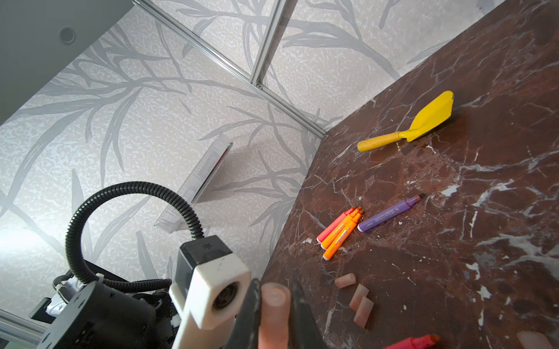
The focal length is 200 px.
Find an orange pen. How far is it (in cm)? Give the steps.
Pixel: (352, 224)
Opposite edges: (324, 259), (362, 211)
Size in pixels = sqrt((362 - 324)^2 + (259 - 211)^2) = 61 px
Physical size: about 12.3 cm
Depth = focal length * physical size / size in pixels = 200 * 12.3 / 61 = 40.3 cm
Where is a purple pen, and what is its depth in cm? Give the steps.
Pixel: (402, 206)
Opposite edges: (358, 229), (425, 195)
Size in pixels = sqrt((425 - 358)^2 + (229 - 195)^2) = 75 px
Physical size: about 12.1 cm
Depth = focal length * physical size / size in pixels = 200 * 12.1 / 75 = 32.3 cm
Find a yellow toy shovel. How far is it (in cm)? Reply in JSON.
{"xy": [433, 114], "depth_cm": 34.5}
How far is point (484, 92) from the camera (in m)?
0.301
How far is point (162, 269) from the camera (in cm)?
67.0
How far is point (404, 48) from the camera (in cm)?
52.3
